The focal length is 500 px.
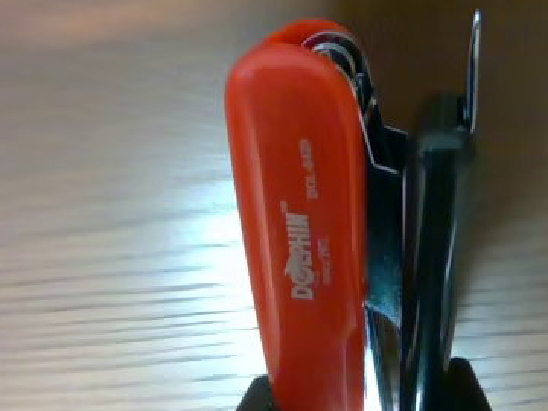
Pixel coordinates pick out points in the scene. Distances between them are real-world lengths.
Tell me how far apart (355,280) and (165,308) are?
0.237ft

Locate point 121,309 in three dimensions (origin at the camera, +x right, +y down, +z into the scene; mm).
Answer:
(-37, 26, 127)

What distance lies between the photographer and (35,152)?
0.378 ft

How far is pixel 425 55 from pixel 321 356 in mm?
55

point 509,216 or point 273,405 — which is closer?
point 273,405

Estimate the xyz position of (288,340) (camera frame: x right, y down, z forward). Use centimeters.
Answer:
(0.2, 1.8, 6.7)

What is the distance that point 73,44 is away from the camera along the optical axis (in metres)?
0.10

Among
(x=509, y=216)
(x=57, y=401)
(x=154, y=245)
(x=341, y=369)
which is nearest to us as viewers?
(x=341, y=369)

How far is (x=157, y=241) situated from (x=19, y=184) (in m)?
0.03

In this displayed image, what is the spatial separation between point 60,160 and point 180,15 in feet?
0.14

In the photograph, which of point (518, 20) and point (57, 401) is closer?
point (518, 20)

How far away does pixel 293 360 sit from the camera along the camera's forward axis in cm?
6.8

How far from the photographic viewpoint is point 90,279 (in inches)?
4.96

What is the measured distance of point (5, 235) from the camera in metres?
0.13

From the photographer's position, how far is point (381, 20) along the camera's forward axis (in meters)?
0.09

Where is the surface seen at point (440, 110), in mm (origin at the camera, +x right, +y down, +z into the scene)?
(30, -17, 85)

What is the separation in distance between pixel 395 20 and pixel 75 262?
91 mm

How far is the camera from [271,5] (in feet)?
0.29

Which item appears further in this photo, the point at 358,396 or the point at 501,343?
the point at 501,343

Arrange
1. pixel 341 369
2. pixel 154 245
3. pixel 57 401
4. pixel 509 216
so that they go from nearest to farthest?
pixel 341 369 → pixel 509 216 → pixel 154 245 → pixel 57 401

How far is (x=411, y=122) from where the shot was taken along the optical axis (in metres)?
0.09

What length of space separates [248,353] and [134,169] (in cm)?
5.1

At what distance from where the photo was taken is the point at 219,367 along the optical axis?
0.13 metres
